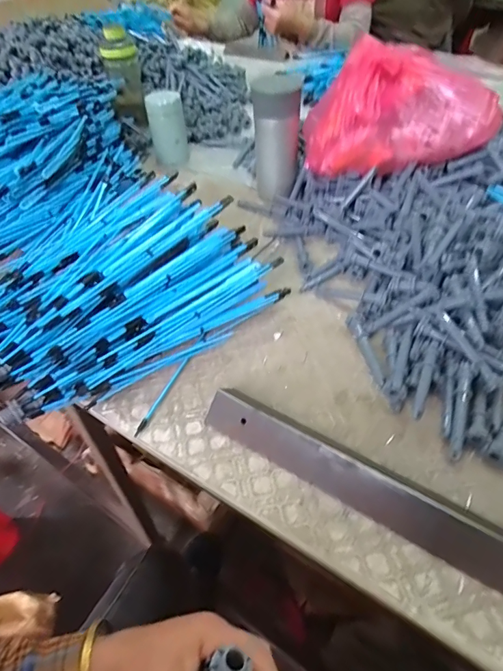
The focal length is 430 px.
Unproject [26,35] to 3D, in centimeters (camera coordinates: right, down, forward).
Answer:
(-47.0, -62.5, 89.2)

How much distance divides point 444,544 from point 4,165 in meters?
0.695

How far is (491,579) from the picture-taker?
310 millimetres

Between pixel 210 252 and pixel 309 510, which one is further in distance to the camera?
pixel 210 252

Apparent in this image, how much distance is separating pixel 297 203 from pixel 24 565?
3.605 feet

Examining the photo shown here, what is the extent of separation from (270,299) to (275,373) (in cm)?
9.2

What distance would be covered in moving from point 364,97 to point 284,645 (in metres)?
1.019

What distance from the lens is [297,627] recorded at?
2.971 ft

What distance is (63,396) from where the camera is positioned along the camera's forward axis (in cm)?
40.5

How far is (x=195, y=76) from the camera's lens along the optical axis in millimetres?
979

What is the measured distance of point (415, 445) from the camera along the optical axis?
0.391 metres

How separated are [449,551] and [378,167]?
1.648 ft

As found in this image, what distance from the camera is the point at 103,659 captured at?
28.0 cm

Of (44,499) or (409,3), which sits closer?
(44,499)

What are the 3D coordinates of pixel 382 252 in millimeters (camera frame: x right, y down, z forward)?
(161, -102, 525)

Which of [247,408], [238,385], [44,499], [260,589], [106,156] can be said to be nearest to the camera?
[247,408]

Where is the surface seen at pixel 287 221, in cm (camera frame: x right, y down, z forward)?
(5.4, -17.0, 64.0)

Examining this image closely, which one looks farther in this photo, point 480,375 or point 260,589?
point 260,589

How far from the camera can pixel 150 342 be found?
0.439 m

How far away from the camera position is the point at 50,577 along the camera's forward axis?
1072 mm

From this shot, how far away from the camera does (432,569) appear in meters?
0.319

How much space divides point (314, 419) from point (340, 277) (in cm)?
22.0

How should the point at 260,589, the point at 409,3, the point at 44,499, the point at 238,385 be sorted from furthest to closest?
1. the point at 409,3
2. the point at 44,499
3. the point at 260,589
4. the point at 238,385
